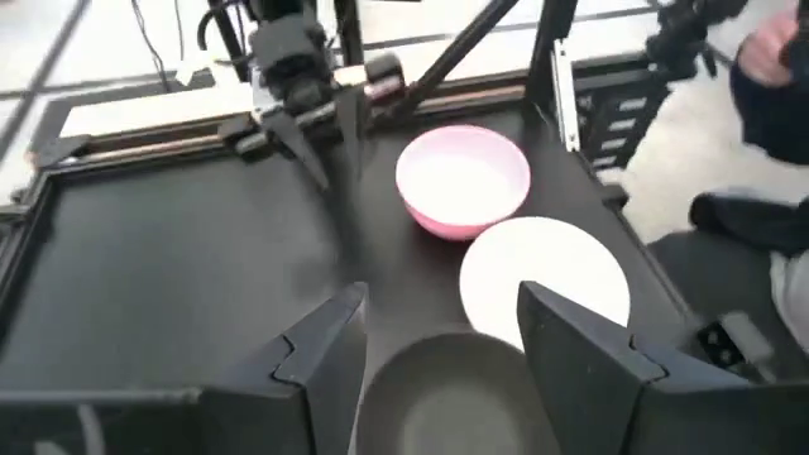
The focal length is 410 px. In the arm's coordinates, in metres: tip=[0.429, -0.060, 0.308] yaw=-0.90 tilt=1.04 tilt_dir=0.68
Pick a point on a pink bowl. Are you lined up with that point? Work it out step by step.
Pink bowl: at (462, 166)
Spot straight below the gripper: below the image
Offset right in the image: about 0.053 m
Offset up in the image: about 0.345 m
Image right, in the arm's axes = (cos(yaw), sin(yaw)) = (cos(-0.90), sin(-0.90)) = (0.622, -0.783)
Image up, in the arm's axes = (-sin(yaw), cos(yaw)) = (0.783, 0.622)
Move = offset right * image right + offset up * image up = 0.053 * (0.622, -0.783) + 0.345 * (0.783, 0.622) = (0.303, 0.173) m
Goal = tip + move = (0.429, -0.060) + (0.303, 0.173) = (0.732, 0.113) m
Distance to move = sqrt(0.303^2 + 0.173^2) = 0.349 m
Lined up (within 0.02 m)? 0.349 >= 0.02, so no
